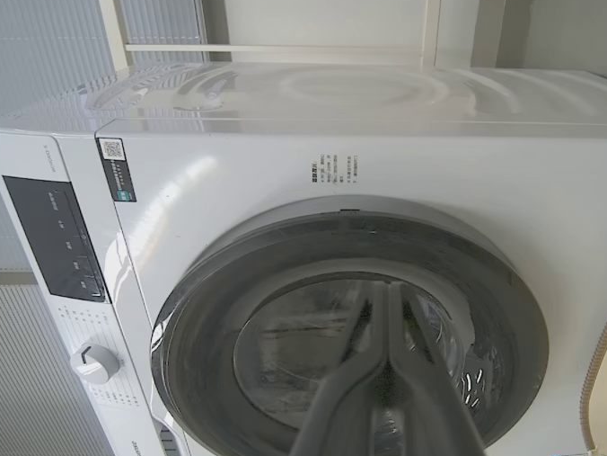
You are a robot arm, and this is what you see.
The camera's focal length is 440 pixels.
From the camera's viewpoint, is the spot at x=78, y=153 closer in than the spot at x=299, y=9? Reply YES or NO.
YES

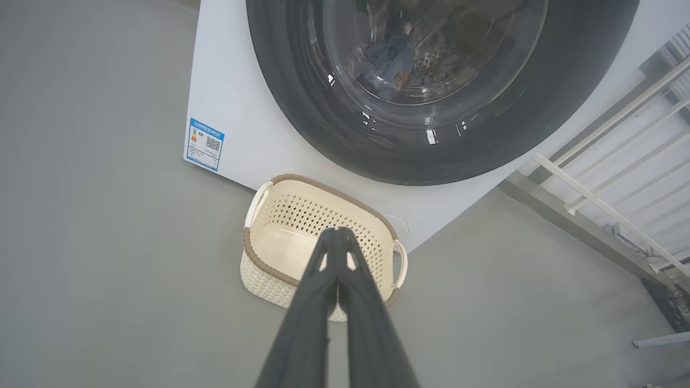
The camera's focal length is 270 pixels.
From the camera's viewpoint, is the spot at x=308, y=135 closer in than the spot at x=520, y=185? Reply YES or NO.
YES

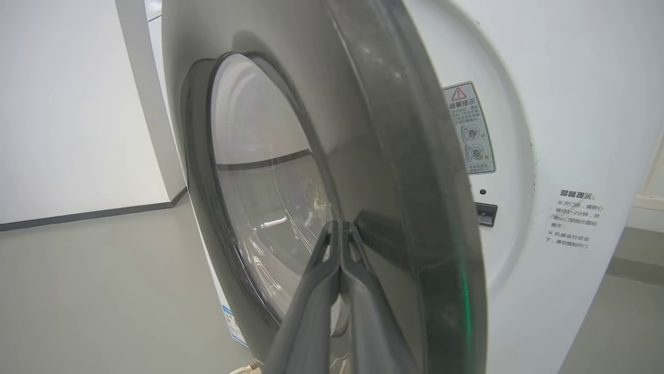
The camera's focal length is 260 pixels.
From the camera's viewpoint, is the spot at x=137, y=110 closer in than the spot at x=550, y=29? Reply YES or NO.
NO

